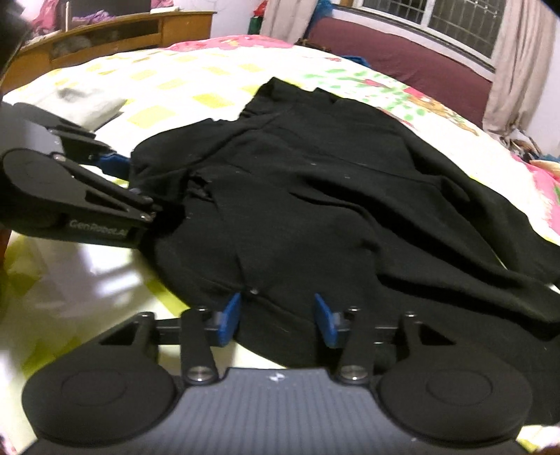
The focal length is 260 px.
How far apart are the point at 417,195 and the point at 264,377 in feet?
0.786

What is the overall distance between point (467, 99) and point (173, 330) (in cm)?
220.6

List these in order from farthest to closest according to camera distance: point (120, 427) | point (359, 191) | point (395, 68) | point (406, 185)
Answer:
point (395, 68)
point (406, 185)
point (359, 191)
point (120, 427)

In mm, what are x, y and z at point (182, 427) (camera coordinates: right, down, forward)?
(-17, 35, 36)

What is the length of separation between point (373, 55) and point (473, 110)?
2.914 feet

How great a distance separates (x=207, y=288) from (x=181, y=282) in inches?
0.60

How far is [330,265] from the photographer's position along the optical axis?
14.5cm

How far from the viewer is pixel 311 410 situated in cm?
4.3

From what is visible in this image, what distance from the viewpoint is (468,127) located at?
0.705 metres

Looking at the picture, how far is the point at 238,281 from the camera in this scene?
0.433ft

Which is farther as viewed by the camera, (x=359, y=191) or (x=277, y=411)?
(x=359, y=191)

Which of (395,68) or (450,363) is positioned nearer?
(450,363)

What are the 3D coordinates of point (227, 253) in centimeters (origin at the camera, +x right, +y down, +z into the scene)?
(-2.6, 0.9, 13.8)

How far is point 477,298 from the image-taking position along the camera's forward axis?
143mm

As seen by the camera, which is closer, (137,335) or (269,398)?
(269,398)

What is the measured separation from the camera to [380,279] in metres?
0.147

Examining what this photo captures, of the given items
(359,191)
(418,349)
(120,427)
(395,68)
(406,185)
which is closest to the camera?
(120,427)

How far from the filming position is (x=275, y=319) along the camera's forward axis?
0.403 ft

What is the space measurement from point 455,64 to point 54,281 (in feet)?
7.670

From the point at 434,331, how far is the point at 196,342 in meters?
0.076

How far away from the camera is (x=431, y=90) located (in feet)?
4.910

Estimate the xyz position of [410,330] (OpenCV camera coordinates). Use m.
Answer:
(0.044, 0.030, 0.073)

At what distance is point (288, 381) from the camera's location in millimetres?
53
